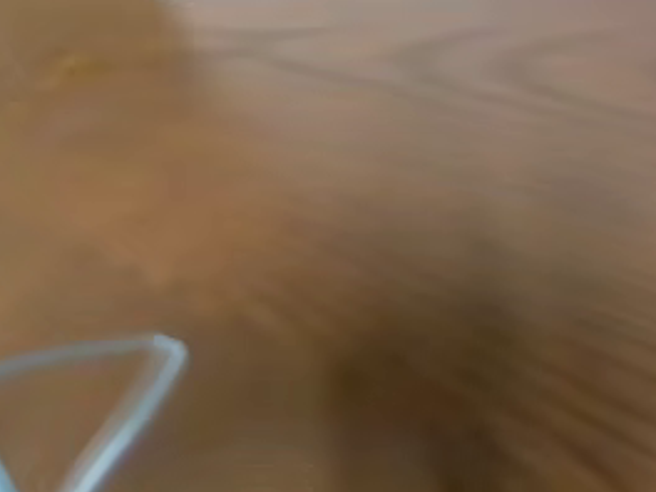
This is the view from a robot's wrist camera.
Measured from the camera, point [182, 406] is 432 mm away.
Point [341, 205] appears at a camera distance of 508 mm.
The distance from the camera to point [351, 418] comes out to 377 mm.
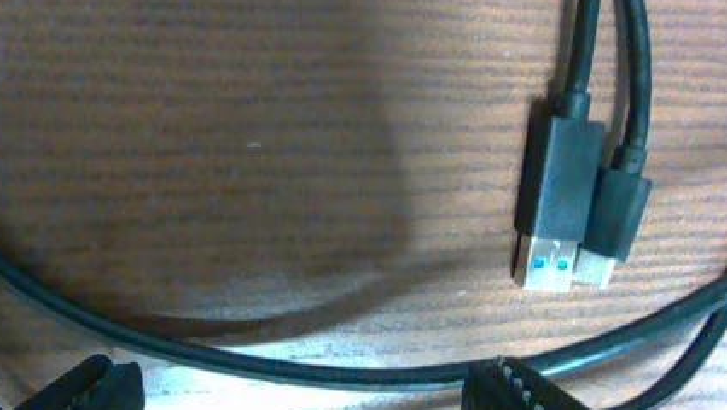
Measured from the camera, point [140, 347] is 105 mm away.
Point [710, 134] appears at a camera distance of 149 mm.
The distance from the camera to point [309, 24] comes out to 111 mm.
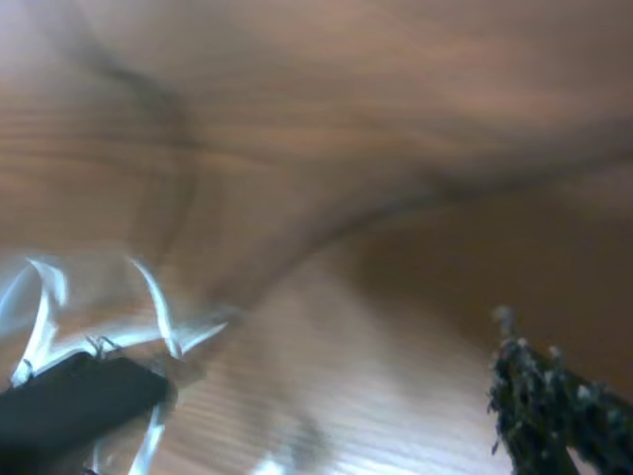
Measured from the camera, point [234, 290] is 196 mm away.
Point [190, 190] appears at a camera distance of 222 mm.
The distance from the camera to point [348, 169] comes out to 185 mm.
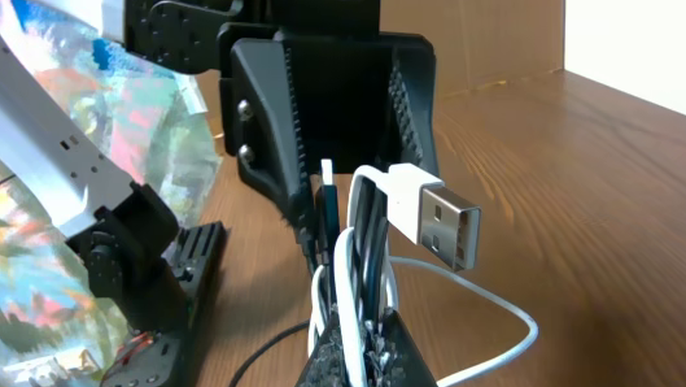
Measured from the camera, point [610, 331] is 345 mm away.
Point [646, 182] appears at a camera distance of 509 mm.
The distance from the camera to point [241, 195] comes out to 755 mm.
